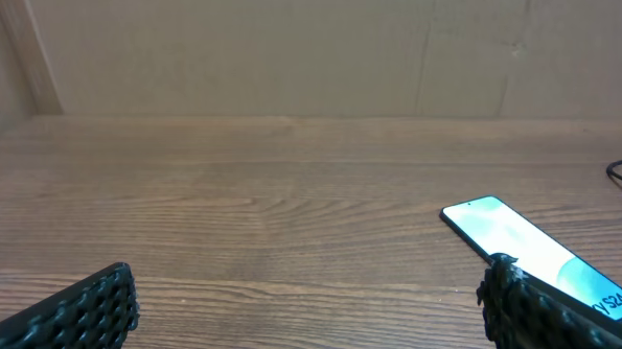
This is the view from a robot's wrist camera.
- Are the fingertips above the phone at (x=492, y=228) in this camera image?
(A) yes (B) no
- B
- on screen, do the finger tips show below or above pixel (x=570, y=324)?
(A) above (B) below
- A
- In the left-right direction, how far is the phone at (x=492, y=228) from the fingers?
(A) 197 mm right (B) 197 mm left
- A
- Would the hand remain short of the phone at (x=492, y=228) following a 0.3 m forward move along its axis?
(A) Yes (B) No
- B
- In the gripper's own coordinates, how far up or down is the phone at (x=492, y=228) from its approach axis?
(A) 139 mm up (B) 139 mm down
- B
